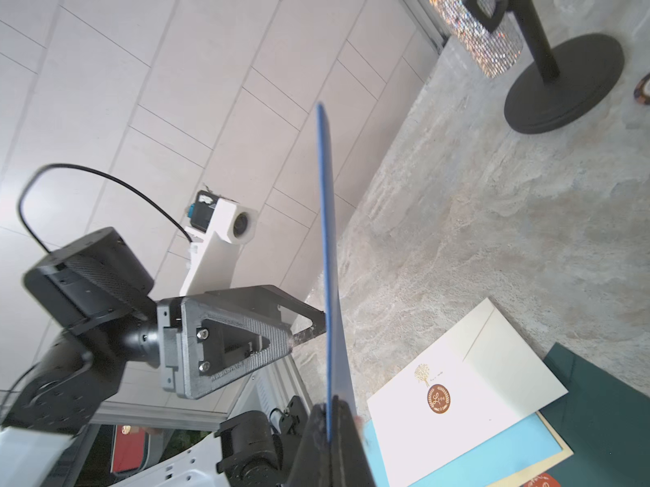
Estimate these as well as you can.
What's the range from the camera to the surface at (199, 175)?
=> The depth is 56.4 centimeters.
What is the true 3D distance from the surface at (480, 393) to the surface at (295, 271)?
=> Best guess: 47.8 centimeters.
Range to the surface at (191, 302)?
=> It's 20.2 centimeters away.
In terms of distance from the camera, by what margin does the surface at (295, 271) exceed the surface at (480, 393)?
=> Just about 40.1 centimeters.
